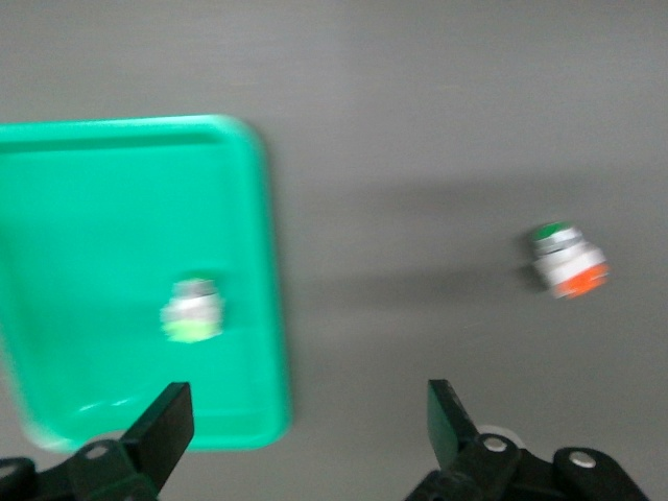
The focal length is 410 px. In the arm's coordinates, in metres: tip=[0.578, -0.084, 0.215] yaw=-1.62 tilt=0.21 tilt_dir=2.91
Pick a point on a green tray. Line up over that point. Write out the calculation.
Green tray: pixel (121, 211)
Spot straight below the gripper: (334, 251)
Gap right in the picture ≈ -0.196 m
Gap up in the picture ≈ 0.042 m
Picture right, in the arm's axes = (cos(yaw), sin(yaw)) = (cos(-1.62), sin(-1.62)) = (-0.049, -0.999)
Picture up, in the arm's axes = (-sin(yaw), cos(yaw)) = (0.999, -0.049)
Move = gap right × picture right + gap up × picture up = -0.196 × (-0.049, -0.999) + 0.042 × (0.999, -0.049) = (0.052, 0.194) m
New position = tip + move = (0.578, -0.084) + (0.052, 0.194) = (0.630, 0.110) m
Length of the move = √(0.052² + 0.194²) = 0.201 m
Lined up already (within 0.02 m)? 0.201 ≥ 0.02, so no
